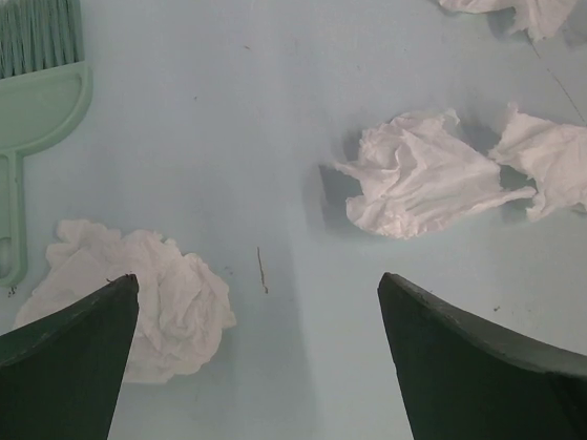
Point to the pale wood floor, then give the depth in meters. The camera can't see the pale wood floor from here.
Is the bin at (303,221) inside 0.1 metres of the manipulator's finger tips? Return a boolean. I don't see any bin in this image.
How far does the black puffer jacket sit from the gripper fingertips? I can't spot any black puffer jacket.
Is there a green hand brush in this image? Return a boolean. true
